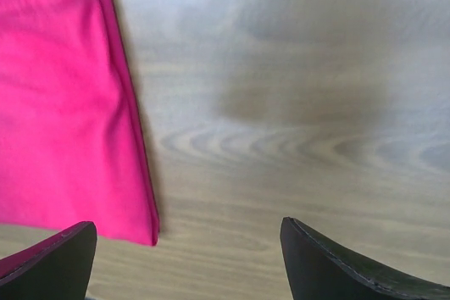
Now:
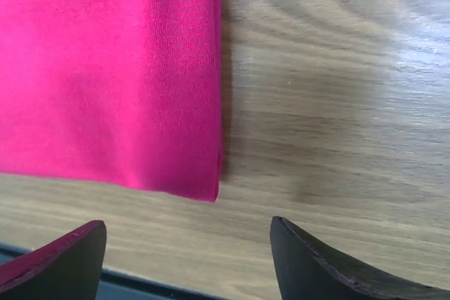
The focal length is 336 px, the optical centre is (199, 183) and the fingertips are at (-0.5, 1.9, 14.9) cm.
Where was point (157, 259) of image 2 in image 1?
[126, 291]
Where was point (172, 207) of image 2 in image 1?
[130, 252]
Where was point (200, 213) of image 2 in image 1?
[147, 257]
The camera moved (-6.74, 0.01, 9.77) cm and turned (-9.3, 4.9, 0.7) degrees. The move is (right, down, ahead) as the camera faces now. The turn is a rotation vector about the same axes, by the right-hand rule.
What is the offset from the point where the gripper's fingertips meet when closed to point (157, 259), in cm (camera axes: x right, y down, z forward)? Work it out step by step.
Match in image 1: (126, 291)
Lens distortion: small
With the camera's turn undone = (126, 291) rotated by (9.3, -4.9, -0.7) degrees = (100, 236)
Disparity in x = 100 - 157 = -57 px
Pixels from centre = 100 - 199 = -99 px
Depth = (focal length · move right - pixels from centre · move ahead) / disparity = (336 · (-6.74) - (-99) · 9.77) / (-57) = (-2264.64 - (-967.23)) / (-57) = -1297.41 / (-57) = 22.8 cm
Right of the camera = (x - centre x) · depth / focal length = (157 - 199) · 22.8 / 336 = -2.9 cm
Down from the camera = (y - centre y) · depth / focal length = (259 - 183) · 22.8 / 336 = 5.2 cm
From the fingertips = (right, down, depth) - fingertips = (-2.9, 5.2, 22.8) - (-0.5, 1.9, 14.9) = (-2.4, 3.3, 7.9) cm
Would closing now pinch that exact spot? no
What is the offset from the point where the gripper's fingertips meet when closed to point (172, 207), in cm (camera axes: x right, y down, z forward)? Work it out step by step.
Match in image 1: (130, 252)
Lens distortion: small
With the camera's turn undone = (130, 252) rotated by (9.3, -4.9, -0.7) degrees = (102, 198)
Disparity in x = 102 - 172 = -70 px
Pixels from centre = 102 - 199 = -97 px
Depth = (focal length · move right - pixels from centre · move ahead) / disparity = (336 · (-6.74) - (-97) · 9.77) / (-70) = (-2264.64 - (-947.69)) / (-70) = -1316.95 / (-70) = 18.8 cm
Right of the camera = (x - centre x) · depth / focal length = (172 - 199) · 18.8 / 336 = -1.5 cm
Down from the camera = (y - centre y) · depth / focal length = (207 - 183) · 18.8 / 336 = 1.3 cm
From the fingertips = (right, down, depth) - fingertips = (-1.5, 1.3, 18.8) - (-0.5, 1.9, 14.9) = (-1.0, -0.6, 3.9) cm
Would closing now pinch that exact spot? no
